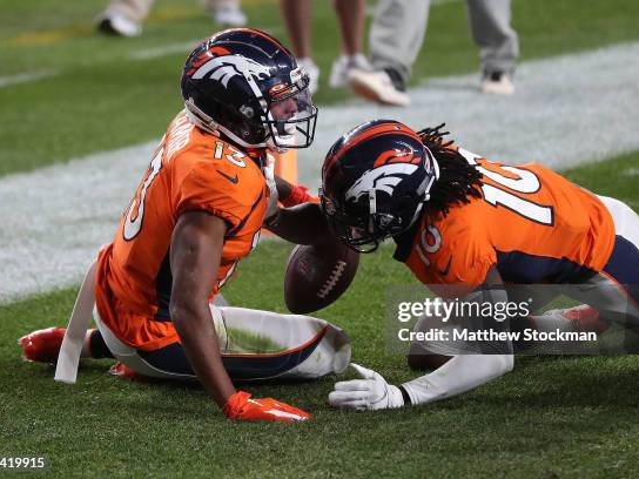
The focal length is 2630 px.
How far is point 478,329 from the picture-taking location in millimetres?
6508

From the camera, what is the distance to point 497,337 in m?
6.44

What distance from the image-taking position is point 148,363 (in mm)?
7125

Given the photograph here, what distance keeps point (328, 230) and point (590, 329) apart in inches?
31.6

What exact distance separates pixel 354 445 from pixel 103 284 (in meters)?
1.53

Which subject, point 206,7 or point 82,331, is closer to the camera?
point 82,331

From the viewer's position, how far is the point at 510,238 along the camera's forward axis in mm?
6625

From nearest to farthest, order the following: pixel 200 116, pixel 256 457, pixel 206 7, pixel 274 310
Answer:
pixel 256 457 → pixel 200 116 → pixel 274 310 → pixel 206 7

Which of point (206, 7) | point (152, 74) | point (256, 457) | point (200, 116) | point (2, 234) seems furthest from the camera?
point (206, 7)

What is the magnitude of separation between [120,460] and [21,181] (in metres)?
6.63

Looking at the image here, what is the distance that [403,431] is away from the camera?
20.1 feet

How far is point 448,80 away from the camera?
15.9 m

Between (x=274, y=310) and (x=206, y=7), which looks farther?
(x=206, y=7)

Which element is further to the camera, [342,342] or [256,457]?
[342,342]

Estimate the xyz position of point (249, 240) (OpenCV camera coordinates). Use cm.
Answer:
(-18, 0, 674)

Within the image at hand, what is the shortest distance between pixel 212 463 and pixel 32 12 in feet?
55.3

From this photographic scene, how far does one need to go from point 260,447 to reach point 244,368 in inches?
46.5

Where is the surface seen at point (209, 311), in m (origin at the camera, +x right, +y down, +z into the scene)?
(-0.27, 0.17, 6.36)

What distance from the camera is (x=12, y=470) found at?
230 inches

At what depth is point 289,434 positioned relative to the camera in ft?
20.2

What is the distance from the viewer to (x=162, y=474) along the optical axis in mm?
5715

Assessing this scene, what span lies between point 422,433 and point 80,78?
1108 cm

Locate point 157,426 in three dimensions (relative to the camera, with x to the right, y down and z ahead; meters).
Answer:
(-0.39, 0.46, 6.41)
